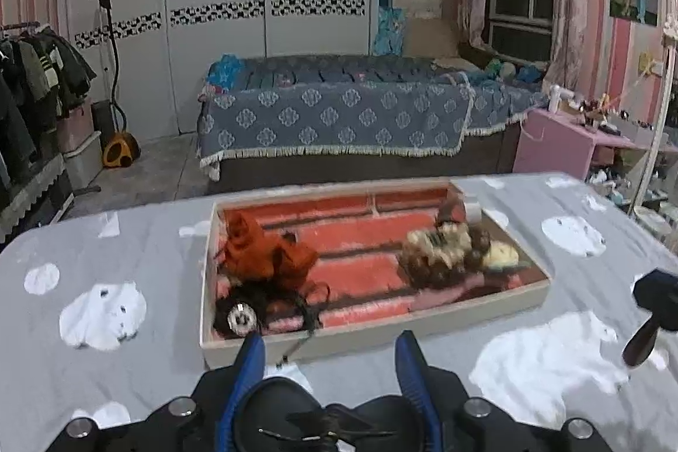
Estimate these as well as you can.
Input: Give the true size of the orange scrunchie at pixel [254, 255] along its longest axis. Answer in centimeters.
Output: 7.9 centimetres
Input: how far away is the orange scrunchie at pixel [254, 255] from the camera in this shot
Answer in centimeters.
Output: 28.7 centimetres
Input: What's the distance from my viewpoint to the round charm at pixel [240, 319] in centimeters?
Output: 28.8 centimetres
